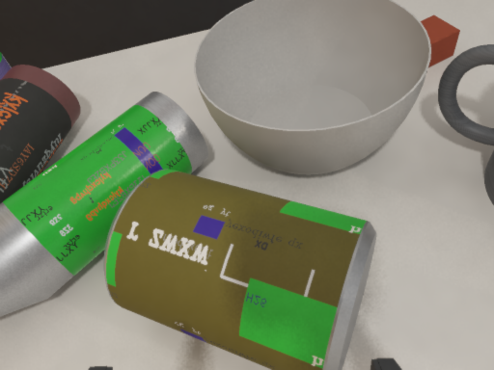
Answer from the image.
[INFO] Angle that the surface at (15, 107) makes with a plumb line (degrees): 57
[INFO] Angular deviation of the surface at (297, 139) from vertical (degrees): 2
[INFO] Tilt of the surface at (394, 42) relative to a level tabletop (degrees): 77
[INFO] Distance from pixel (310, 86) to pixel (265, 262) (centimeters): 19.5
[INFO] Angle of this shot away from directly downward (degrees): 38
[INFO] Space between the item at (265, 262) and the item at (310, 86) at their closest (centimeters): 2.7
